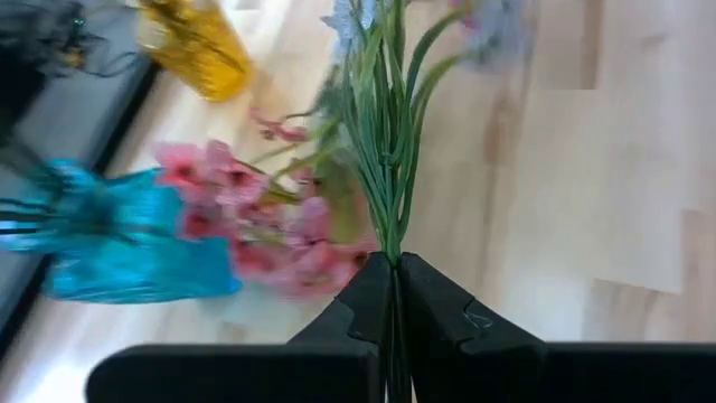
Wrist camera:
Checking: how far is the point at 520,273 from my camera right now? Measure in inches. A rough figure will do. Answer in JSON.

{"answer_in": 8}

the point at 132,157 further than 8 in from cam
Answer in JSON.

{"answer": true}

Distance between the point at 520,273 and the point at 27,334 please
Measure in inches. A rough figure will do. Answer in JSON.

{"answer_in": 15}

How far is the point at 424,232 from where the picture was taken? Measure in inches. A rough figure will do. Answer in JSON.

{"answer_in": 9}

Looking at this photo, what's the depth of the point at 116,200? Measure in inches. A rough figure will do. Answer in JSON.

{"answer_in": 7}

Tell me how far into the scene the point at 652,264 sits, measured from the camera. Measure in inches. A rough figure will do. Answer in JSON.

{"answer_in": 8}

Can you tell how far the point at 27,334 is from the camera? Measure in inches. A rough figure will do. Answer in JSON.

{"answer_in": 12}

